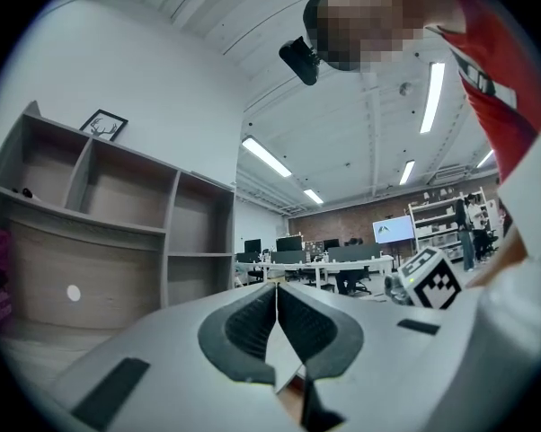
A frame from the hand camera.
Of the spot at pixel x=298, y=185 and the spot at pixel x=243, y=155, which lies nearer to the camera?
spot at pixel x=243, y=155

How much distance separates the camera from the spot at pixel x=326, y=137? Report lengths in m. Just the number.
2.11

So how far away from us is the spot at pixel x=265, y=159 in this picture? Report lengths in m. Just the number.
2.11

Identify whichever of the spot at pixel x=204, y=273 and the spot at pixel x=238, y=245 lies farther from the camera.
spot at pixel x=238, y=245

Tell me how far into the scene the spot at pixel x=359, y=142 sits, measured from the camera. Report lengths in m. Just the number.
2.11

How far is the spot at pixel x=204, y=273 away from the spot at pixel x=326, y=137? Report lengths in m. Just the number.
2.62

